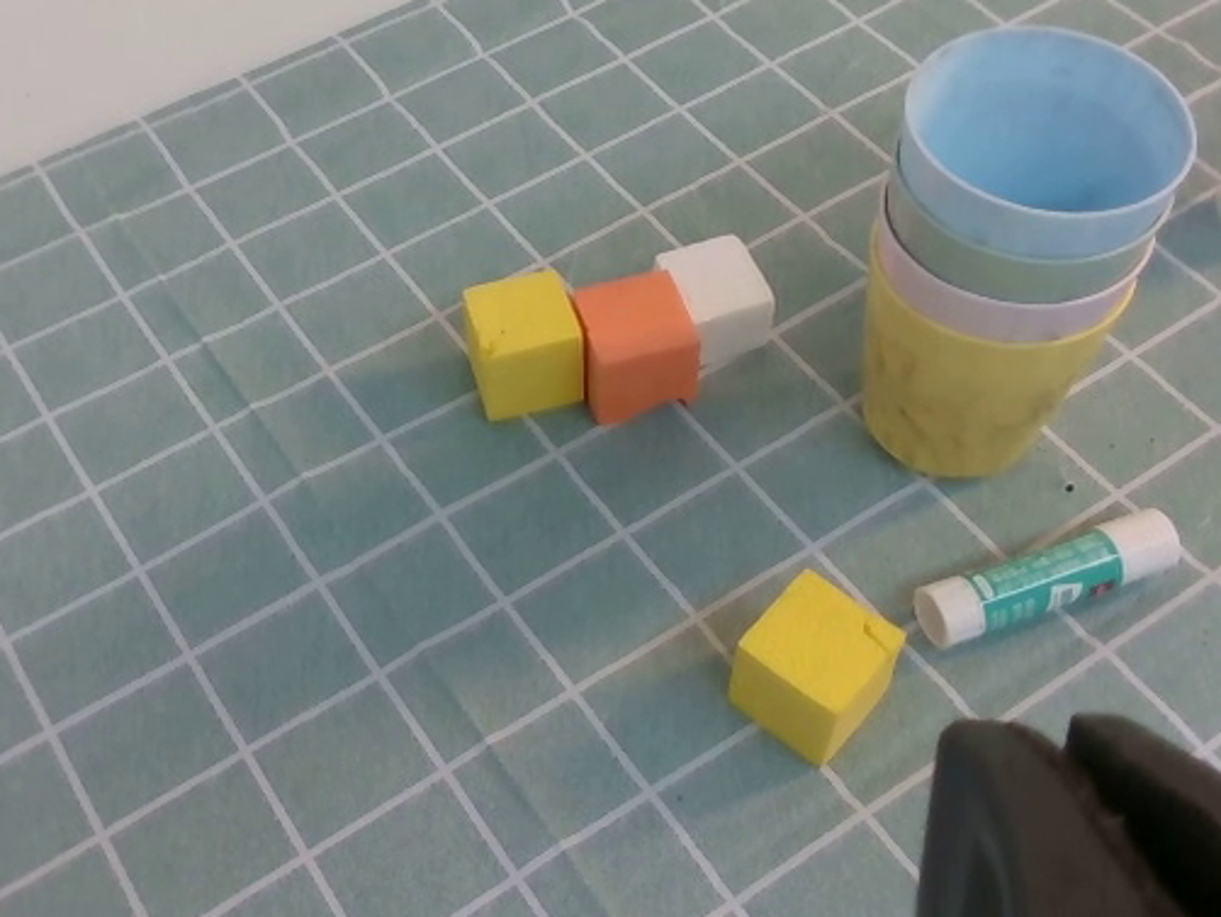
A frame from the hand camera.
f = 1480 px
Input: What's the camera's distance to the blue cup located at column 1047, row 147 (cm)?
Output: Its depth is about 44 cm.
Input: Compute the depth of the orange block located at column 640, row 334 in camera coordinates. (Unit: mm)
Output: It's 497 mm away.
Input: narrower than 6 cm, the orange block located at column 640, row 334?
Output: yes
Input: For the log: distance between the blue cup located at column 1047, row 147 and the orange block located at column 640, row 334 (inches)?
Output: Estimated: 5 in.
